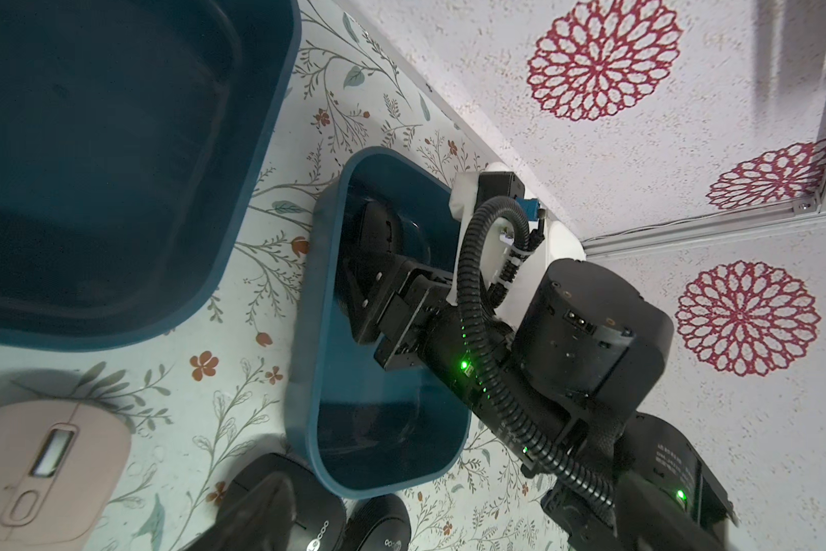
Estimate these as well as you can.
**In a depth visualization where nearer surfaces are drawn brighter, which would appear darker, the black mice at <321, 513> or the white mouse at <59, 443>?
[1] the white mouse [2] the black mice**
1

**Would denying that the white mouse at <59, 443> is to the left of the black mice at <321, 513> be a mistake?
[1] yes [2] no**
1

**Would a rightward swipe starting at the black mice at <321, 513>, as seen by the camera, head toward the white mouse at <59, 443>?
[1] yes [2] no**
2

**If a depth cutoff kept only the closer of the white mouse at <59, 443> and the black mice at <321, 513>, would the white mouse at <59, 443> be cut out?
[1] no [2] yes**
2

